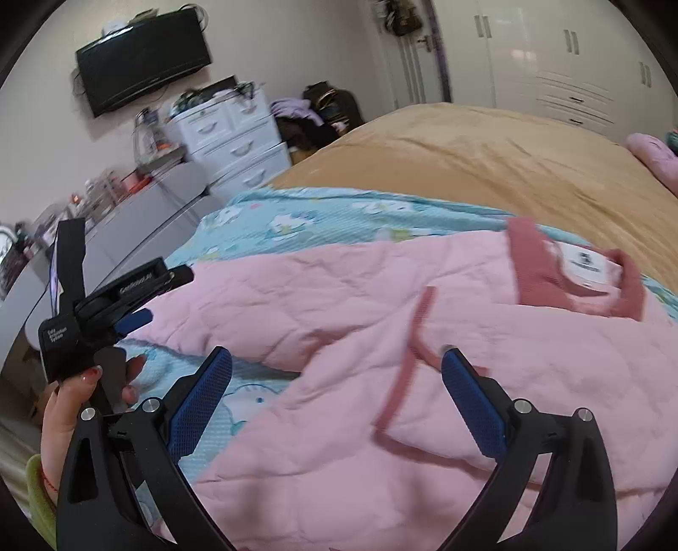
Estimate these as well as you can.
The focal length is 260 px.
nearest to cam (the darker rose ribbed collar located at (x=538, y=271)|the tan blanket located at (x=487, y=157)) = the darker rose ribbed collar
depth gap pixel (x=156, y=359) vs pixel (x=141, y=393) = 4.6cm
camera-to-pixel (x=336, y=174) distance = 61.5cm
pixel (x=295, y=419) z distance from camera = 20.1cm
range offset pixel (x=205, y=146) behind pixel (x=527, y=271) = 82.3cm
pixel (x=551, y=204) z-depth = 36.5cm
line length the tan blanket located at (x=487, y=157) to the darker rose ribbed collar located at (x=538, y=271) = 47.9cm
